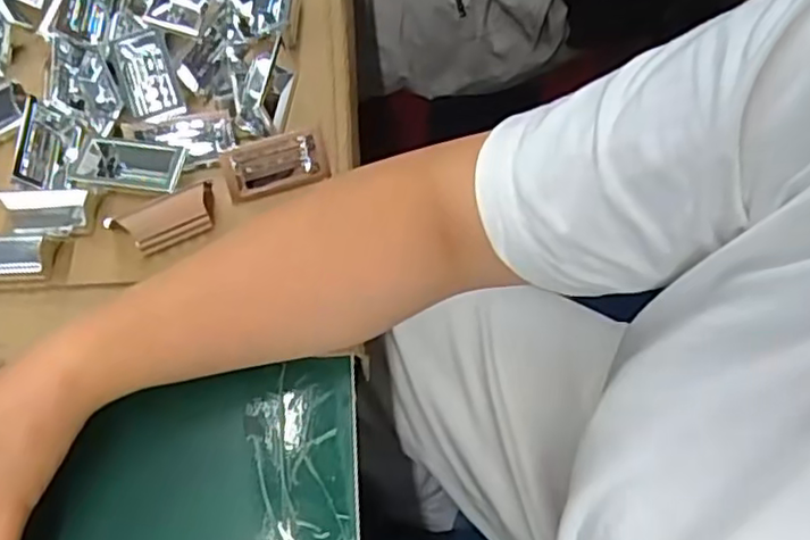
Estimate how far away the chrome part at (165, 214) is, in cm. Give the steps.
Edges: (104, 227), (211, 185)
Actual size ≈ 6.8 cm
Size in the image = √((211 - 104)² + (227 - 185)²) = 115 px
Focal length ≈ 720 px
Depth = focal length × actual size / size in the image = 720 × 6.8 / 115 = 42.6 cm
